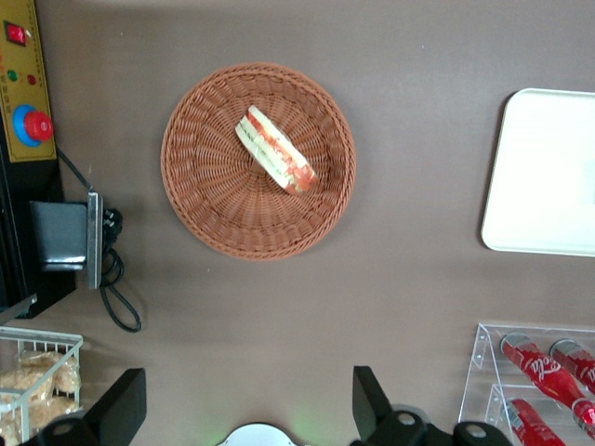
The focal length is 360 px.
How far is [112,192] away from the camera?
0.598 meters

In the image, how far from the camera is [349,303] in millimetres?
641

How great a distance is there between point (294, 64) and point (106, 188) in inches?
14.45

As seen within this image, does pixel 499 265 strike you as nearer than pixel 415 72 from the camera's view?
No

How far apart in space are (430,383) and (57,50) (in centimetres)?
84.5

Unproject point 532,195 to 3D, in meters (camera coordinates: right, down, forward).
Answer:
(0.388, -0.054, 0.599)

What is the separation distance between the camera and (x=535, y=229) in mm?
611

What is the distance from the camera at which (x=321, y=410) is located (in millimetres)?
684

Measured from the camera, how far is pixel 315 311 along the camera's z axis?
0.644 metres

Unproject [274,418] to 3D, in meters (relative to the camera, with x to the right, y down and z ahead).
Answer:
(-0.049, 0.365, 0.687)

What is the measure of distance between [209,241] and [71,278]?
259mm

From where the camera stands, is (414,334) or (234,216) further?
(414,334)

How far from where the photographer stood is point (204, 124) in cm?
55.6

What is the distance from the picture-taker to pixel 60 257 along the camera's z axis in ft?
1.721

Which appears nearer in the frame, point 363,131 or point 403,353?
point 363,131

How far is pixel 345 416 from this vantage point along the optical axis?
68.7 centimetres

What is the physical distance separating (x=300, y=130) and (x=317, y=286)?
0.267 m

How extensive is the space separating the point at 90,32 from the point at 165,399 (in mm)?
641

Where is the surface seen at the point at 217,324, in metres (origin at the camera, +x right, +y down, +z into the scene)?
(-0.150, 0.175, 0.649)

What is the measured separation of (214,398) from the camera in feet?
2.227

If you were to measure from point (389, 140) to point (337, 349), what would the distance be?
380 mm
